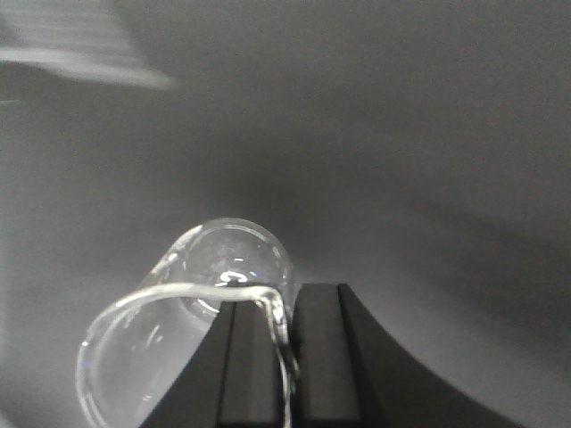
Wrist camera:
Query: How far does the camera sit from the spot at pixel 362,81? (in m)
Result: 0.329 meters
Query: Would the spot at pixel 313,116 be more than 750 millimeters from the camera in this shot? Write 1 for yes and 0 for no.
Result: 0
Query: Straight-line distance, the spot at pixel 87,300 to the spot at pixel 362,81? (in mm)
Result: 255 millimeters
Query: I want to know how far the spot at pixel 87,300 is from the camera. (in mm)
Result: 317 millimeters
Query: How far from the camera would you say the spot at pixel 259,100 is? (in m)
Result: 0.340 meters
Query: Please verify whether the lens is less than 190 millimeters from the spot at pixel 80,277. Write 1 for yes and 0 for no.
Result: 0
